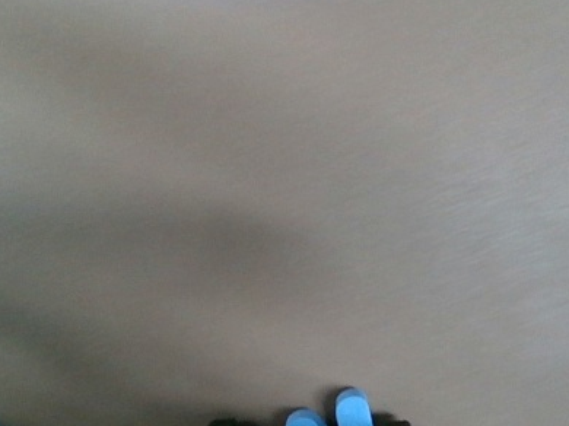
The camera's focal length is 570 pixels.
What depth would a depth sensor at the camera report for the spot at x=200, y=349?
16.1 cm
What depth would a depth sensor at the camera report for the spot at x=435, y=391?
15.5 cm
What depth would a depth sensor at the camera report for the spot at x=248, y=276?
16.1 cm
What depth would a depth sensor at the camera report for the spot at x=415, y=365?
15.6 cm
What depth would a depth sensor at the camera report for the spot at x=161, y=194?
16.3 cm
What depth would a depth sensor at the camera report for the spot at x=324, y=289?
15.9 cm
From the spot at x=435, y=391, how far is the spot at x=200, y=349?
6.8 cm
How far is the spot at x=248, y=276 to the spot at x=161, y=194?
3.3 cm
